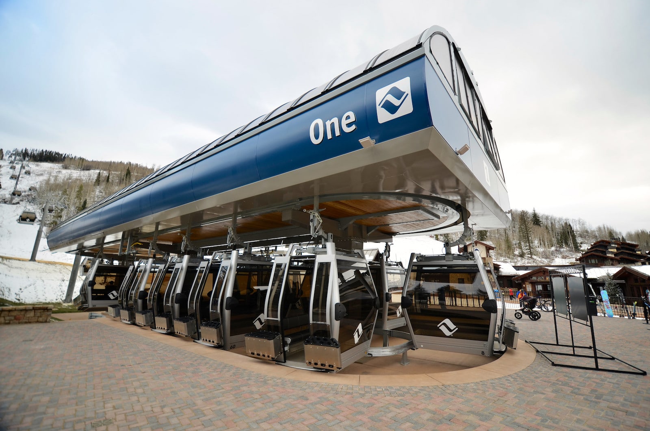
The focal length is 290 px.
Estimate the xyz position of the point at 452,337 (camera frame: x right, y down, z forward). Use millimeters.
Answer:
(2352, 2239, 5289)

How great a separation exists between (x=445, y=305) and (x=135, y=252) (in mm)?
13034

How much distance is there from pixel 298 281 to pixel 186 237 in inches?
219

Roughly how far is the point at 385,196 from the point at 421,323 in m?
2.55

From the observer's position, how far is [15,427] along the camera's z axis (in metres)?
2.57

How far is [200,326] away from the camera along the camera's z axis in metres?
6.71

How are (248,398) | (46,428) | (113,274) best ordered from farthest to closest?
(113,274) > (248,398) > (46,428)

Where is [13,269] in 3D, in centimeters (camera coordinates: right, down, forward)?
(-2079, 362, 1919)

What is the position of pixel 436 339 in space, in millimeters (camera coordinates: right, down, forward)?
(2106, 2327, 5406)

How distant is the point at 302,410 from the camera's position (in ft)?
10.1

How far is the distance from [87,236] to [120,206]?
4956mm

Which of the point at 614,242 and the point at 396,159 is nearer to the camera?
the point at 396,159

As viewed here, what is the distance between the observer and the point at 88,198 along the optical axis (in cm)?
6369

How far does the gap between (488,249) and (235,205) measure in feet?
105

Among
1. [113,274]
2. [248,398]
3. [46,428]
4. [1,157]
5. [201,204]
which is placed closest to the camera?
[46,428]

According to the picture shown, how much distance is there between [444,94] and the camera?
3.63 m

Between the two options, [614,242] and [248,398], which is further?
[614,242]

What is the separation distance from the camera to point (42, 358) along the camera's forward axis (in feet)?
16.1

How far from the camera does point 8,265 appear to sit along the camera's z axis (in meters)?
18.3

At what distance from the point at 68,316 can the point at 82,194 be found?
67.1m

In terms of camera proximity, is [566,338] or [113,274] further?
[113,274]

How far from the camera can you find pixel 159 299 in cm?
850

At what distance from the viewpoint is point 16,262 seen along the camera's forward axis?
892 inches
